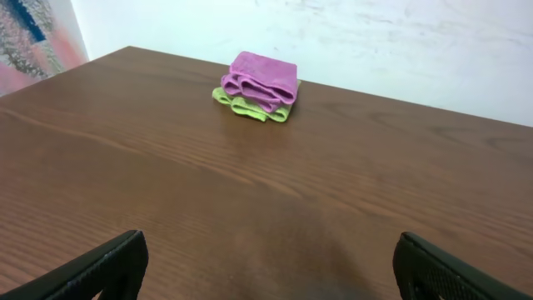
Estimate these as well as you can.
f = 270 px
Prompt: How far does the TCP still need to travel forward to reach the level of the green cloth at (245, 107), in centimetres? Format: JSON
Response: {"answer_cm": 36}

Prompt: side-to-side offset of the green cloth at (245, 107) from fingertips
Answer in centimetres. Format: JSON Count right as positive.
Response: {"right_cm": -4}

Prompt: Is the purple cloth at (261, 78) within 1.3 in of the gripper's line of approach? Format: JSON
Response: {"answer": true}

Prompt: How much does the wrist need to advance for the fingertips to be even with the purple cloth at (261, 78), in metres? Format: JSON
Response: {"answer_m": 0.37}

